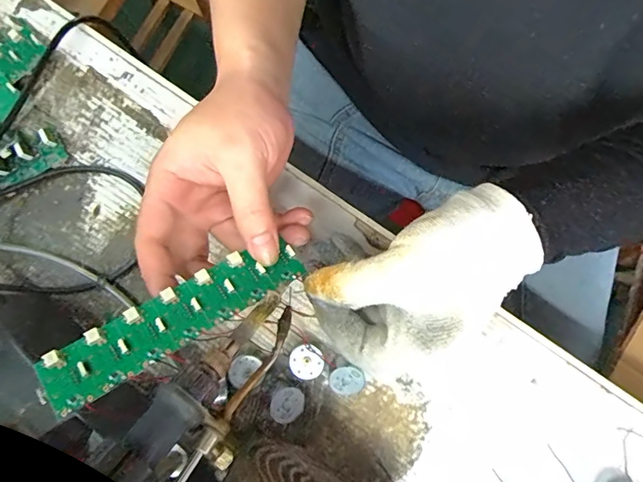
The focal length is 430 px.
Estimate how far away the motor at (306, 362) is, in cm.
29.3
